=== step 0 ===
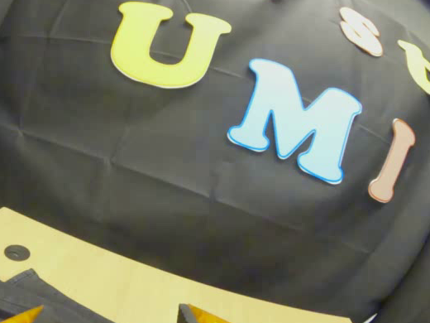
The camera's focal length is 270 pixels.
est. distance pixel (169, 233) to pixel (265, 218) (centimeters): 32.1
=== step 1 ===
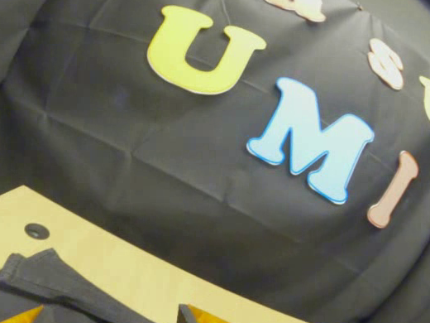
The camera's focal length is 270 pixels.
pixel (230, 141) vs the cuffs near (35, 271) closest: cuffs near (35, 271)
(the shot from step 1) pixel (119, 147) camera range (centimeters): 85.5
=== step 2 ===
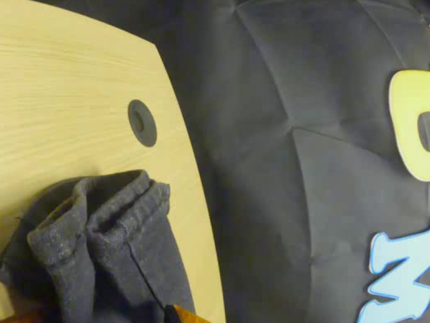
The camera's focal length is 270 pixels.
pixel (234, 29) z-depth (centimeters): 69.5
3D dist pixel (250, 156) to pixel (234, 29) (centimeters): 41.9
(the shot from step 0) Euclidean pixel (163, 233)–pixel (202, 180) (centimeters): 24.0
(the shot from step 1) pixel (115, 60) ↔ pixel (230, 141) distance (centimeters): 49.9
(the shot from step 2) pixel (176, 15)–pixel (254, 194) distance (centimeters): 64.6
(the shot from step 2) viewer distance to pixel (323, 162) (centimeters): 63.7
